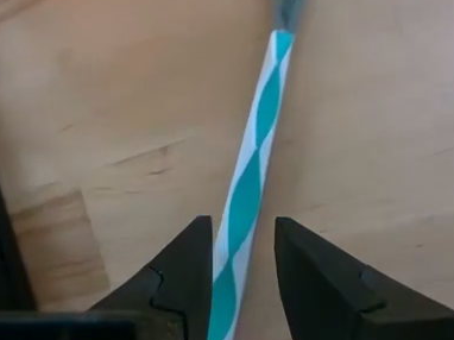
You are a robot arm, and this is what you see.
<question>How much further along its pointing direction must the tool tip go to reach the level of the blue-and-white striped utensil at pixel (250, 186)? Reply in plain English.</question>
<answer>In the gripper's forward direction, the gap from the tips to the blue-and-white striped utensil at pixel (250, 186) measures 14 mm.</answer>
<question>Horizontal and vertical move so the jaws point at the blue-and-white striped utensil at pixel (250, 186)? Reply in plain English.</question>
<answer>Aligning the claw with the blue-and-white striped utensil at pixel (250, 186) in the gripper frame takes 3 mm right and 8 mm up.</answer>
